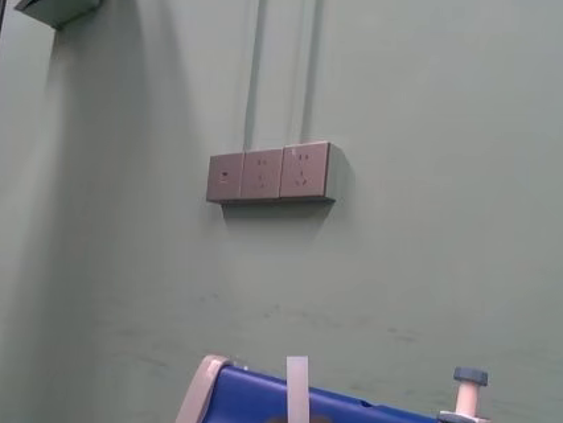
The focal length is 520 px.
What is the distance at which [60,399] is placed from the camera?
1.229m

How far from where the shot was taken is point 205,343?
3.133ft

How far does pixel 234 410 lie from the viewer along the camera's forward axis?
1.255ft

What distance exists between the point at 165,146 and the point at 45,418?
756mm

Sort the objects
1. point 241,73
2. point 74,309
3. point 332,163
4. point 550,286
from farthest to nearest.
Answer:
point 74,309 → point 241,73 → point 332,163 → point 550,286

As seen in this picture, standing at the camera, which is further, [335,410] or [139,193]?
[139,193]

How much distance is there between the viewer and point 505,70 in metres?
0.709

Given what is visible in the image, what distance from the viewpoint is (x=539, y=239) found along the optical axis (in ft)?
2.088

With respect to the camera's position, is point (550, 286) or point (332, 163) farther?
point (332, 163)

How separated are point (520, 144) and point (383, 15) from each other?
318 mm

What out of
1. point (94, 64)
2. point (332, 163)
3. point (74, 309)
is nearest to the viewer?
point (332, 163)

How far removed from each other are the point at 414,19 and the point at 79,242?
939mm

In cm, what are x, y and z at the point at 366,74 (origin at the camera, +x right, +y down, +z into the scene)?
(13.5, -21.6, 84.8)

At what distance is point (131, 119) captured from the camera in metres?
1.255

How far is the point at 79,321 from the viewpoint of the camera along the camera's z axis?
1235 millimetres

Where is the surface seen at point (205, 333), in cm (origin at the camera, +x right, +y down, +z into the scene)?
(-14.3, 23.0, 96.0)

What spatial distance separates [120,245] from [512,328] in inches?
33.66

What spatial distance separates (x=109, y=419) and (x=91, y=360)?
152 millimetres

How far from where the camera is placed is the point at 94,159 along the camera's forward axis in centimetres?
133.0

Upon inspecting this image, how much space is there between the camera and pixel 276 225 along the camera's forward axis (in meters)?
0.903

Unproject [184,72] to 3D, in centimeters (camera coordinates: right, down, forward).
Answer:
(-21.3, -30.4, 115.4)

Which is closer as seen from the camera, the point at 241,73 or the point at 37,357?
the point at 241,73

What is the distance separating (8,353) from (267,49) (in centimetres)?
112.8
